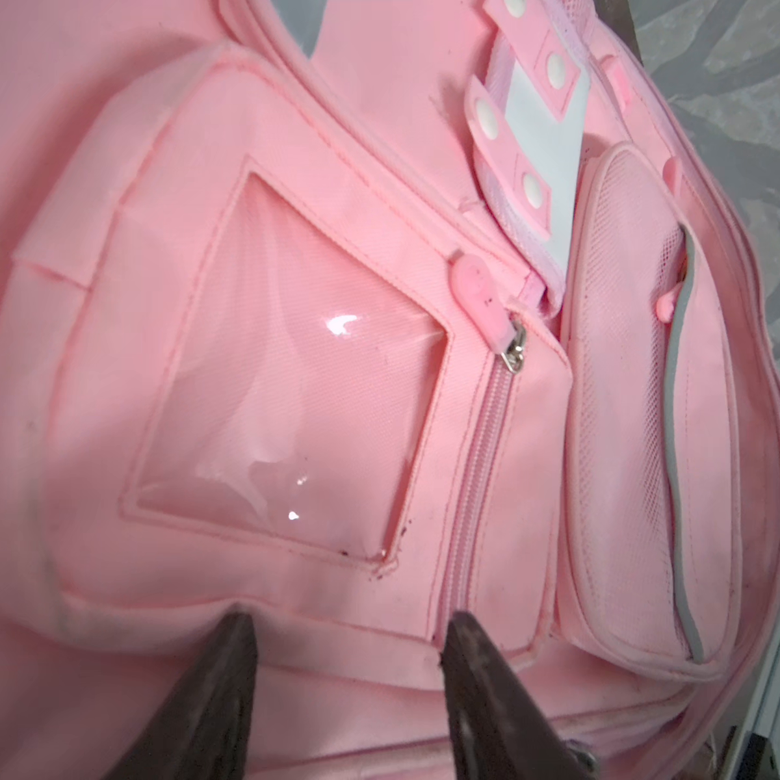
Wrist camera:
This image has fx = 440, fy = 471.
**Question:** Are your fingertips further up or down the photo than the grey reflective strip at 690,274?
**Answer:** down

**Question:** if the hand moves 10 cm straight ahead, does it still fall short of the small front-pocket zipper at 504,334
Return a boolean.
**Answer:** false

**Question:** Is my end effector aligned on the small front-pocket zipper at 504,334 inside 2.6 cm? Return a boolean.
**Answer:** false

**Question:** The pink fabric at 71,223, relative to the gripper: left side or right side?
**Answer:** left

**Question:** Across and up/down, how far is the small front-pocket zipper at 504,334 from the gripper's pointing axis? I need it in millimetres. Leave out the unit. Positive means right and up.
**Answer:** [50, 39]

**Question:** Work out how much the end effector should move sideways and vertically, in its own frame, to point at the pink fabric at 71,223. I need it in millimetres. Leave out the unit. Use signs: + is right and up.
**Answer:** [-46, 78]

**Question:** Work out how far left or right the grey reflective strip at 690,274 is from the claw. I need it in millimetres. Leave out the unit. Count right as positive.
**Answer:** 171

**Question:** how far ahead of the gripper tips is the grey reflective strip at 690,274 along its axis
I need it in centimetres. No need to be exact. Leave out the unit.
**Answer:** 16

